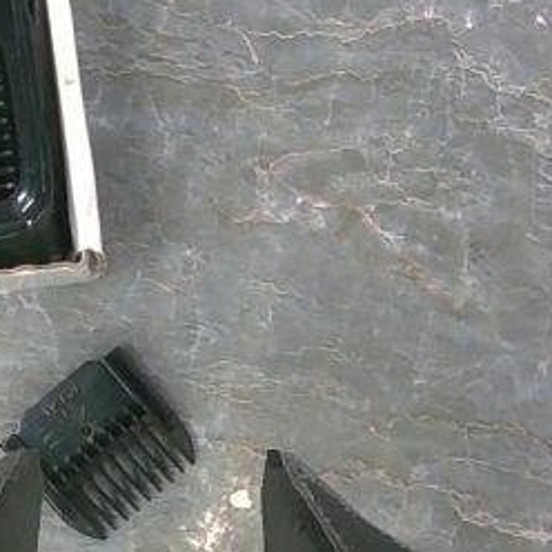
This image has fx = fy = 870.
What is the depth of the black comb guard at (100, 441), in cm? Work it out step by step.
Real span ≈ 4.8 cm
Opposite edges: (55, 387), (149, 500)
Apparent span = √((149 - 55)² + (500 - 387)²) = 147 px
Depth = focal length × real span / apparent span = 870 × 4.8 / 147 = 28.4 cm
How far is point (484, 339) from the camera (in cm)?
29.4
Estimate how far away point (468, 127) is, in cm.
29.5
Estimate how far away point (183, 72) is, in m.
0.29
